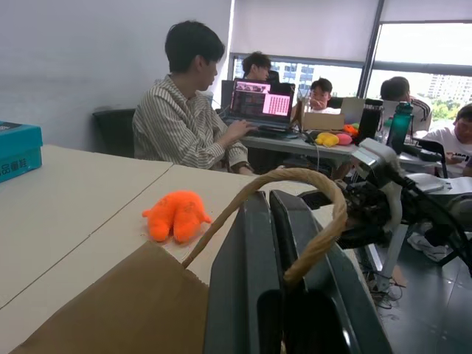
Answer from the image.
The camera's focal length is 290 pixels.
I'm curious how wide the orange plush toy at (179, 212) is. No need to be exact.
10 cm.

What's the depth of the orange plush toy at (179, 212) in this frame? No need to be exact.
48 cm.

